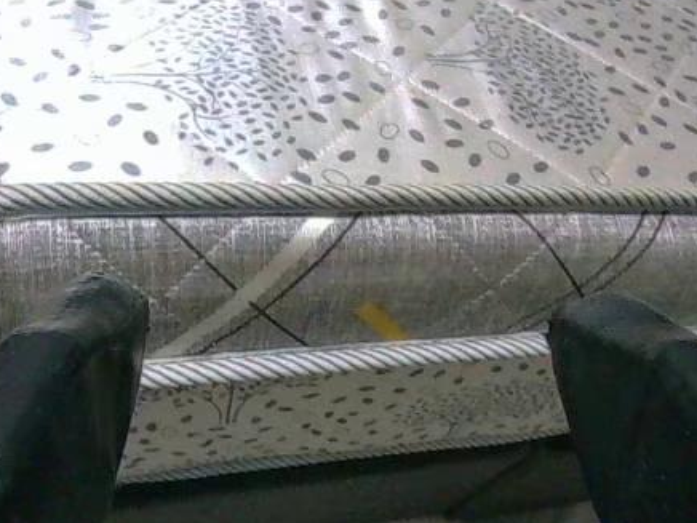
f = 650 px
I'm wondering how far point (x=592, y=378) is from point (x=184, y=367). Report lengths in metres. Number only. -> 0.188
Quick one: depth of point (x=350, y=304), in metres? Number only. -> 0.253
Which is farther away in this picture, point (x=184, y=367) or point (x=584, y=415)? -> point (x=184, y=367)
What distance separates point (x=592, y=378) from the camera, in metres? Number only. -> 0.090
